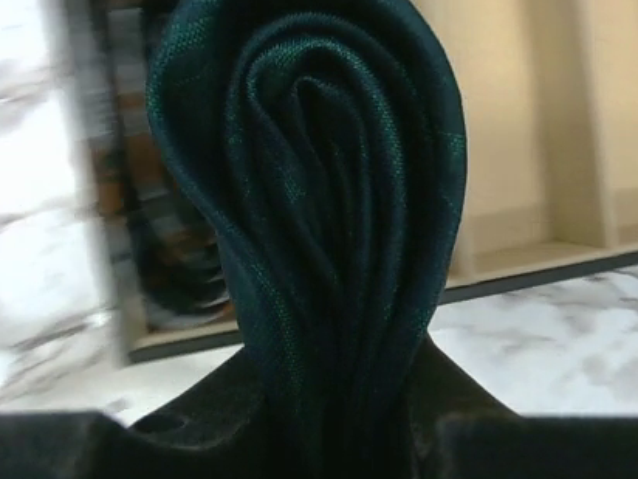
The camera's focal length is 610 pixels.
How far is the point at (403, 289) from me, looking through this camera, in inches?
3.3
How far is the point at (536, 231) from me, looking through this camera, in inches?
10.3
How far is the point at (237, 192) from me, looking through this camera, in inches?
3.3
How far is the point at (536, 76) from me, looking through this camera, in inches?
10.0
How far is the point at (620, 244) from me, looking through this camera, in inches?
8.9
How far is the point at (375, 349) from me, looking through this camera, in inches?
3.3
